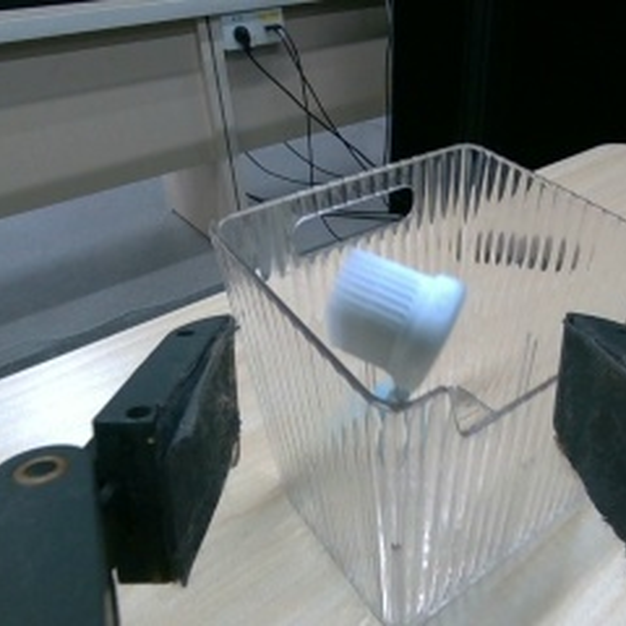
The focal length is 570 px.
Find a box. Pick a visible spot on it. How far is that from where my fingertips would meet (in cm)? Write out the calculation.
Where the fingertips would meet: pixel (402, 351), depth ~ 11.4 cm
Box: pixel (429, 481), depth ~ 13.3 cm
Ahead = object depth - fingertip depth = 13.3 - 11.4 = 1.9 cm
Right of the fingertips ~ 0.8 cm
Down from the fingertips ~ 3.2 cm
Straight-line distance = sqrt(ahead**2 + right**2 + down**2) = sqrt(1.9**2 + 0.8**2 + 3.2**2) = 3.8 cm
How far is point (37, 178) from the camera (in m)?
1.299
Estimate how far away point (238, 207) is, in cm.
164.5
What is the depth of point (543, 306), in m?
0.202
